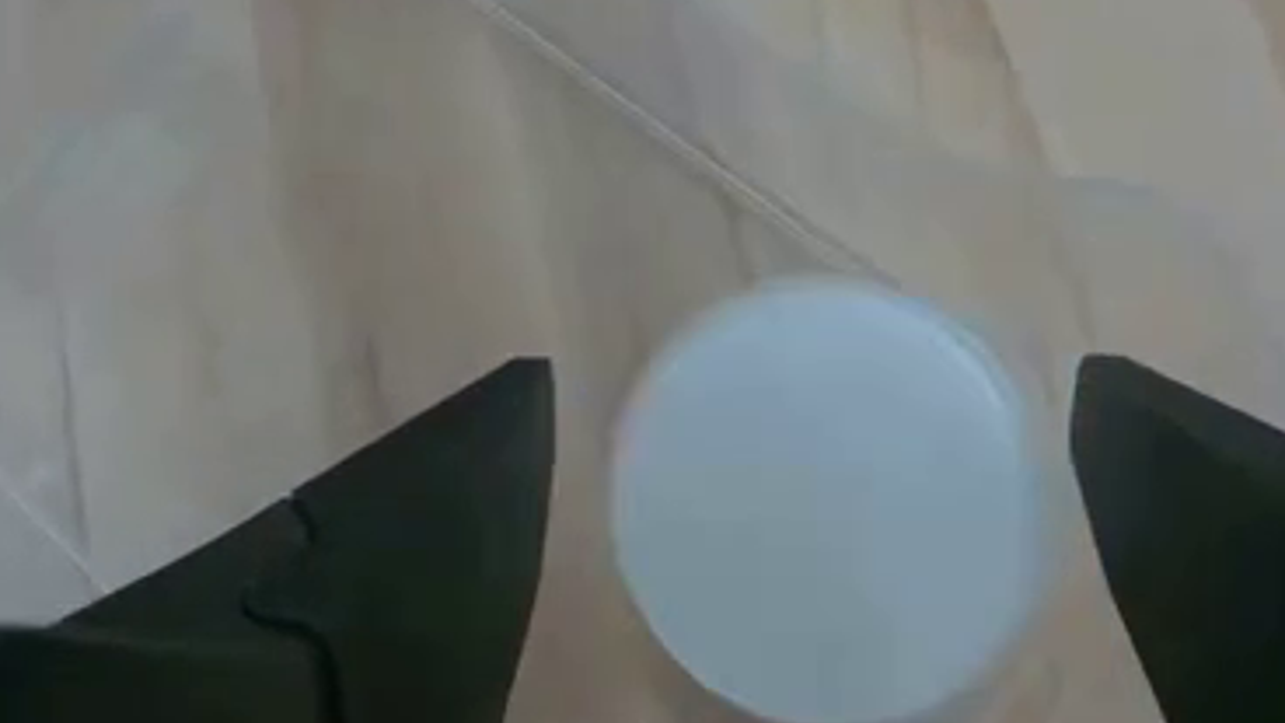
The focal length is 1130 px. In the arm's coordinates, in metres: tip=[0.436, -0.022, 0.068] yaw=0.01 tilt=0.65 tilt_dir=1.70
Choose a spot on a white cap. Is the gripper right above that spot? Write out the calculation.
White cap: at (825, 466)
Spot straight below the gripper: (817, 409)
Gap right in the image ~ 0.001 m
Gap up in the image ~ -0.006 m
Image right, in the arm's axes = (cos(yaw), sin(yaw)) = (cos(0.01), sin(0.01)) = (1.000, 0.010)
Image up, in the arm's axes = (-sin(yaw), cos(yaw)) = (-0.010, 1.000)
Move = gap right * image right + gap up * image up = 0.001 * (1.000, 0.010) + (-0.006) * (-0.010, 1.000) = (0.001, -0.006) m
New position = tip + move = (0.436, -0.022) + (0.001, -0.006) = (0.437, -0.028) m
Length of the move = sqrt(0.001**2 + (-0.006)**2) = 0.006 m
Lined up (within 0.02 m)? 0.006 < 0.02, so yes
